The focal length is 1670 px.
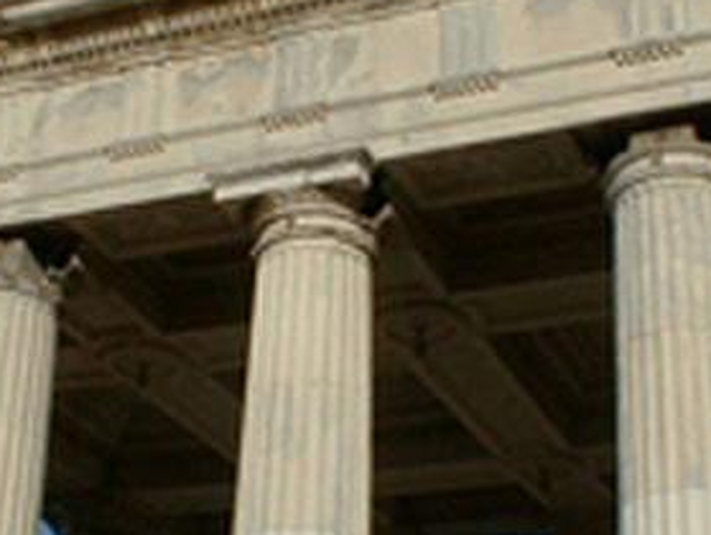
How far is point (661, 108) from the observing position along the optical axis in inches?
700

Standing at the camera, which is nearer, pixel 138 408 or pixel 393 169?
pixel 393 169

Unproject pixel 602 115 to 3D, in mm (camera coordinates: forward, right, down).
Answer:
(18026, 2669, -1639)

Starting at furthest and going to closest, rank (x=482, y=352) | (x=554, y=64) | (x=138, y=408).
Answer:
(x=138, y=408) → (x=482, y=352) → (x=554, y=64)

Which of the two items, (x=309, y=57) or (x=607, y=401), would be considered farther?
(x=607, y=401)

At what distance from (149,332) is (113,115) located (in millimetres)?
4147

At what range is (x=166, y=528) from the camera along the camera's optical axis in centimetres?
3050

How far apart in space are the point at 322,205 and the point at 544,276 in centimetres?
439

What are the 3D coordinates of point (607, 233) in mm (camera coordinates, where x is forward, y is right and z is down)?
(21951, 3309, -454)

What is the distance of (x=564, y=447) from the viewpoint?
26.6 m

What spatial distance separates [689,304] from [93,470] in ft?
49.7

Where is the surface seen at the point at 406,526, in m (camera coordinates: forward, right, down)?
(29.77, 0.90, 4.58)

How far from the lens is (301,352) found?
18.1 meters

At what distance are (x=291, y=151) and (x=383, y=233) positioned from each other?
4.95ft

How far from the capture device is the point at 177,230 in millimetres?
21014

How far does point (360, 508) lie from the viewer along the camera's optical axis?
58.0 feet

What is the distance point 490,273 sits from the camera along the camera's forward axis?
878 inches

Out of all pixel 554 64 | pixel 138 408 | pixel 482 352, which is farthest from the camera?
pixel 138 408

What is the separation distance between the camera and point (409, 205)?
20153 millimetres

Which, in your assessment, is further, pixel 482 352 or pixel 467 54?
pixel 482 352

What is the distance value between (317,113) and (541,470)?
9.60 meters

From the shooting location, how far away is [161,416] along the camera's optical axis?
92.7 feet

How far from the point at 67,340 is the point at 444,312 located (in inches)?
224
